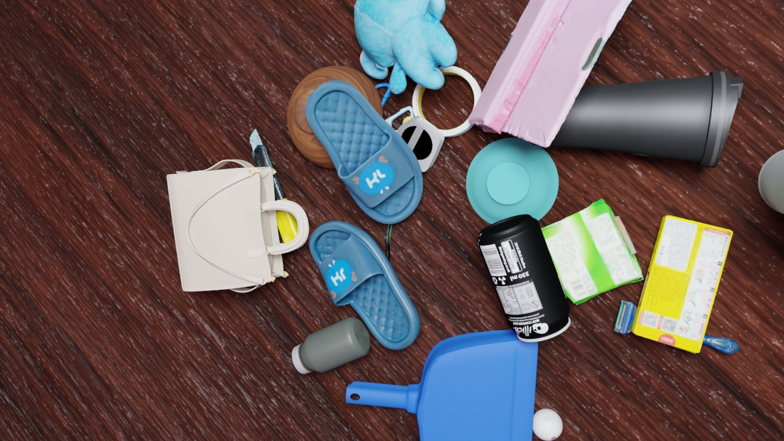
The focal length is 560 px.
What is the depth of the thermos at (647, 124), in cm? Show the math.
Edges: (574, 102), (731, 123)
Actual size across the view ≈ 18.8 cm
Size in pixels = √((731 - 574)² + (123 - 102)²) = 158 px
Depth = focal length · actual size / size in pixels = 560 · 18.8 / 158 = 66.6 cm
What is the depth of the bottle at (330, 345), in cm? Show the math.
Edges: (292, 363), (368, 331)
Actual size across the view ≈ 11.9 cm
Size in pixels = √((368 - 292)² + (363 - 331)²) = 82 px
Depth = focal length · actual size / size in pixels = 560 · 11.9 / 82 = 81.3 cm
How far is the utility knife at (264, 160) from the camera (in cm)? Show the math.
Edges: (254, 129), (291, 240)
Actual size across the view ≈ 17.7 cm
Size in pixels = √((291 - 254)² + (240 - 129)²) = 117 px
Depth = focal length · actual size / size in pixels = 560 · 17.7 / 117 = 84.7 cm
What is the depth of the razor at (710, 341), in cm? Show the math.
Edges: (618, 309), (735, 353)
Actual size across the view ≈ 15.5 cm
Size in pixels = √((735 - 618)² + (353 - 309)²) = 125 px
Depth = focal length · actual size / size in pixels = 560 · 15.5 / 125 = 69.4 cm
